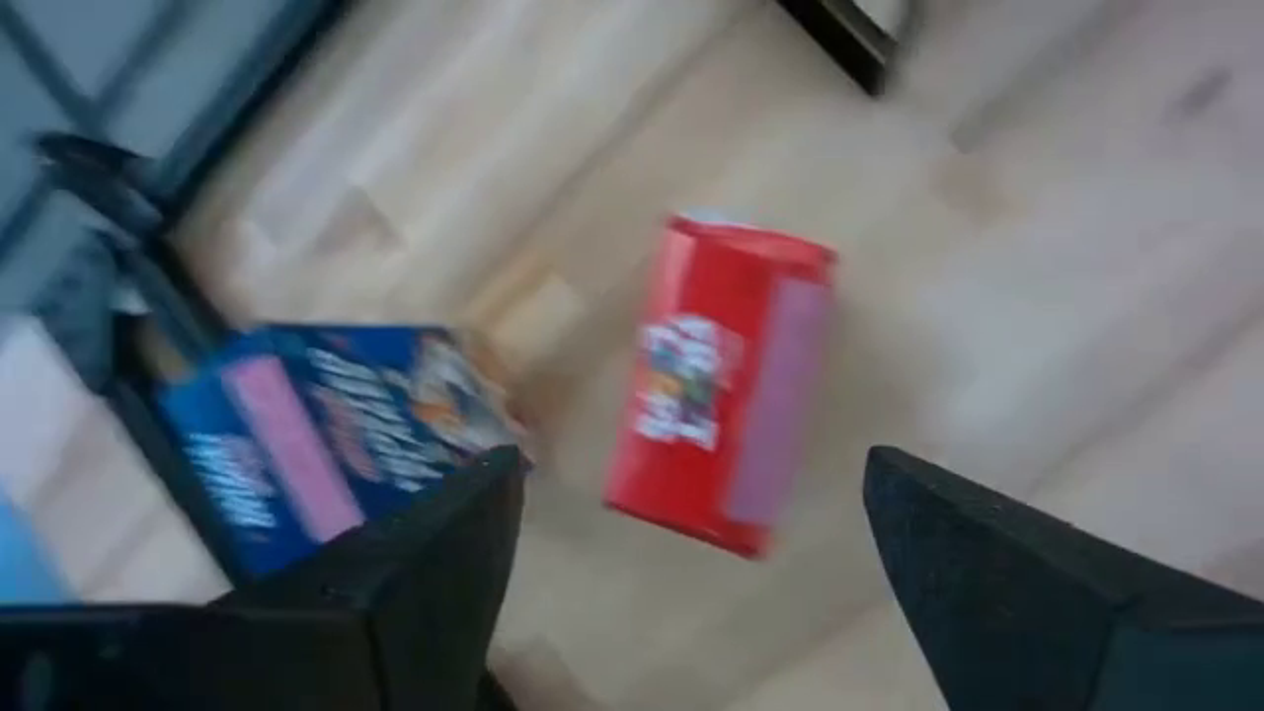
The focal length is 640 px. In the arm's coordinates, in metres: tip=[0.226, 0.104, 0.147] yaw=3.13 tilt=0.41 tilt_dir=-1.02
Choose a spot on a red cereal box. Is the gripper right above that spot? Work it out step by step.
Red cereal box: at (735, 324)
Spot straight below the gripper: (718, 447)
Offset right in the image ≈ 0.004 m
Offset up in the image ≈ 0.027 m
Image right, in the arm's axes = (cos(yaw), sin(yaw)) = (cos(3.13), sin(3.13)) = (-1.000, 0.012)
Image up, in the arm's axes = (-sin(yaw), cos(yaw)) = (-0.012, -1.000)
Move = offset right × image right + offset up × image up = 0.004 × (-1.000, 0.012) + 0.027 × (-0.012, -1.000) = (-0.004, -0.027) m
Target = tip + move = (0.226, 0.104) + (-0.004, -0.027) = (0.222, 0.077) m
Length of the move = √((-0.004)² + (-0.027)²) = 0.027 m
Lined up (within 0.02 m)? 0.027 ≥ 0.02, so no
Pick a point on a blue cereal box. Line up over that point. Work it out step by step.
Blue cereal box: at (330, 415)
Spot straight below the gripper: (718, 447)
Offset right in the image ≈ -0.112 m
Offset up in the image ≈ 0.004 m
Image right, in the arm's axes = (cos(yaw), sin(yaw)) = (cos(3.13), sin(3.13)) = (-1.000, 0.012)
Image up, in the arm's axes = (-sin(yaw), cos(yaw)) = (-0.012, -1.000)
Move = offset right × image right + offset up × image up = -0.112 × (-1.000, 0.012) + 0.004 × (-0.012, -1.000) = (0.112, -0.005) m
Target = tip + move = (0.226, 0.104) + (0.112, -0.005) = (0.338, 0.099) m
Length of the move = √(0.112² + (-0.005)²) = 0.112 m
Already lined up (within 0.02 m)? 0.112 ≥ 0.02, so no
